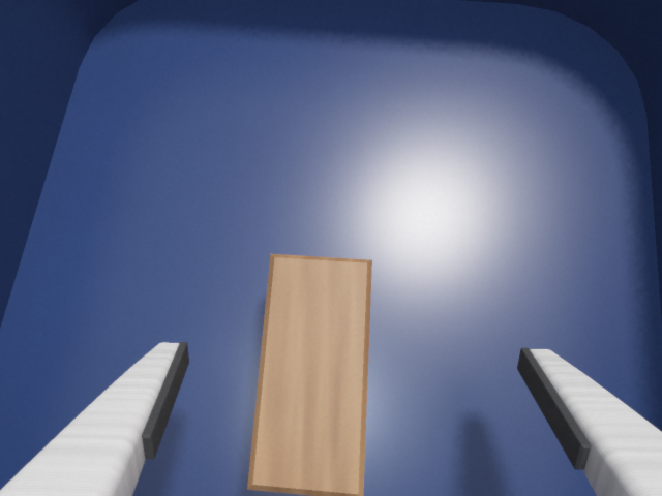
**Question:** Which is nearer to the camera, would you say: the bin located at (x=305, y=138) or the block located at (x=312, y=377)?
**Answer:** The block

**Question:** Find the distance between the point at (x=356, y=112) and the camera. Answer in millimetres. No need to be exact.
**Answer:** About 191 mm

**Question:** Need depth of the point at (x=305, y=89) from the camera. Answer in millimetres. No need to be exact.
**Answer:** About 194 mm

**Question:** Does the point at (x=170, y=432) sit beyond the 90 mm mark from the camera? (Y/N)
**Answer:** Y

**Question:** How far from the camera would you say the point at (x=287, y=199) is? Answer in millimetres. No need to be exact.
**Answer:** About 180 mm

